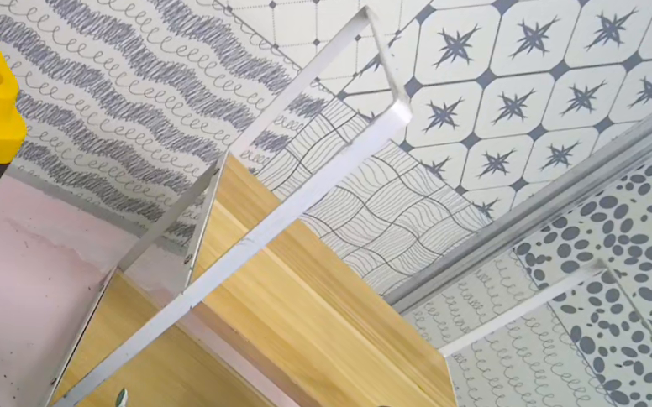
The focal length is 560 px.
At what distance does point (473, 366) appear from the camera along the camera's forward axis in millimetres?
934

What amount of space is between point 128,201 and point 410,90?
357mm

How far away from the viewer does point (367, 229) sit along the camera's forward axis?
0.892 meters

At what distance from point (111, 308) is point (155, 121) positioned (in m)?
0.219

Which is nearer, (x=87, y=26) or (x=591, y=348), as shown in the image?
(x=87, y=26)

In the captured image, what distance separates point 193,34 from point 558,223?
61.1 cm

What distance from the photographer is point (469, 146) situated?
843mm

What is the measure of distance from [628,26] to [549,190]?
23.1 centimetres

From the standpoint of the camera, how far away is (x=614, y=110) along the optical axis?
2.911 ft

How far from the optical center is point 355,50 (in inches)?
26.49

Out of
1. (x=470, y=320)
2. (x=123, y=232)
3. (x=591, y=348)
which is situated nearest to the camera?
(x=123, y=232)

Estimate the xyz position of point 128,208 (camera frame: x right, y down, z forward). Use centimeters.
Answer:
(-25.4, 0.4, 70.3)

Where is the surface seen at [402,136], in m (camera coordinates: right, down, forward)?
(0.082, -0.075, 0.788)

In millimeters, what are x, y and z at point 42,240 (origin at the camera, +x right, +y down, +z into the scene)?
(-296, 33, 543)

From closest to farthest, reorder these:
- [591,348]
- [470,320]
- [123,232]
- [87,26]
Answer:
[87,26], [123,232], [591,348], [470,320]

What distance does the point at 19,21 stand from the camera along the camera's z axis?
0.502 m

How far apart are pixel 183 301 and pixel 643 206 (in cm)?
73.7

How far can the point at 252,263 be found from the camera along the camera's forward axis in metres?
0.417

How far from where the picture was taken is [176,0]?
0.554 meters

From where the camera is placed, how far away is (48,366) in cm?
45.4

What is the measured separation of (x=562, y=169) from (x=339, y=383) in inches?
24.55
